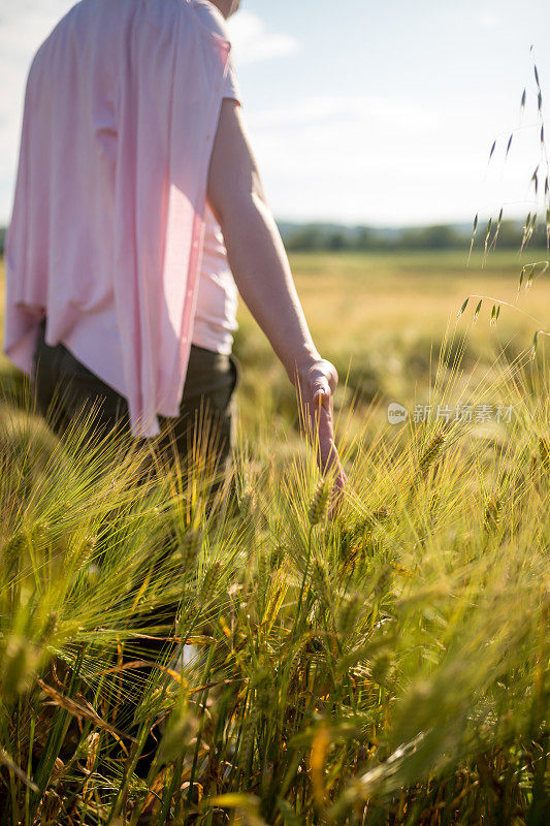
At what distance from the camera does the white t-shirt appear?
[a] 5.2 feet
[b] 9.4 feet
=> a
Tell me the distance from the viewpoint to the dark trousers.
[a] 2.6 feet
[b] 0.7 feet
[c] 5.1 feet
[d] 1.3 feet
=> c
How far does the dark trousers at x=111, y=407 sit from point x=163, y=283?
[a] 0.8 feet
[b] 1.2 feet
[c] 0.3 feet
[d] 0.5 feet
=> a
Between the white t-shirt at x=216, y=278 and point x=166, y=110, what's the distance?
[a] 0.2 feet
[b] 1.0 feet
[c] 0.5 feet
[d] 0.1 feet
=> b
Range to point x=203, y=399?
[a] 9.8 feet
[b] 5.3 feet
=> b
